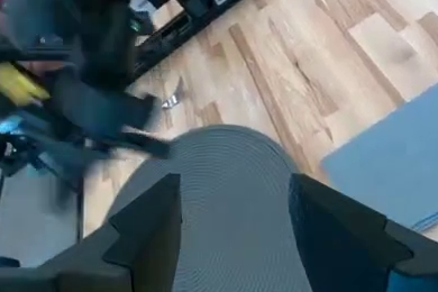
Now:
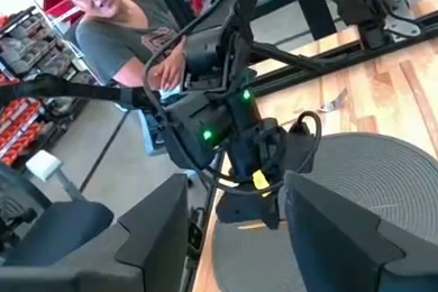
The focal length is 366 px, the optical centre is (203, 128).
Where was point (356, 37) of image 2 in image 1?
[183, 6]
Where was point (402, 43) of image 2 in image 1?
[226, 3]
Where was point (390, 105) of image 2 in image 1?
[228, 83]
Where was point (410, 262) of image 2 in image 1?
on the gripper
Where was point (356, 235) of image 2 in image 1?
on the gripper
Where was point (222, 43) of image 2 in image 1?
moved
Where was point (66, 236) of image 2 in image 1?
out of view
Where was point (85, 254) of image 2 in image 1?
on the gripper
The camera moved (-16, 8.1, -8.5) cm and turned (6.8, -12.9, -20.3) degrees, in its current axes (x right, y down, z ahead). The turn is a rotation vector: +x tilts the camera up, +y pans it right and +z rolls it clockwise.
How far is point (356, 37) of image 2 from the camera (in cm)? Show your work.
Same point in image 1: (183, 6)
Lens distortion: small
Without the rotation = (183, 6) rotated by (-6.8, 12.9, 20.3) degrees = (300, 65)
Shift in x = 300 − 356 = -56 px
Pixels from centre = 300 − 203 = 97 px
Depth = (focal length × move right − pixels from centre × move ahead) ÷ shift = (366 × (-16) − 97 × (-8.5)) ÷ (-56) = (-5856 − (-824.5)) ÷ (-56) = -5031.5 ÷ (-56) = 89.8 cm
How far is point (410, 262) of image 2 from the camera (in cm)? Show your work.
Same point in image 1: it moves with the camera, so can't triangulate
Estimated depth ≈ 5.8 cm
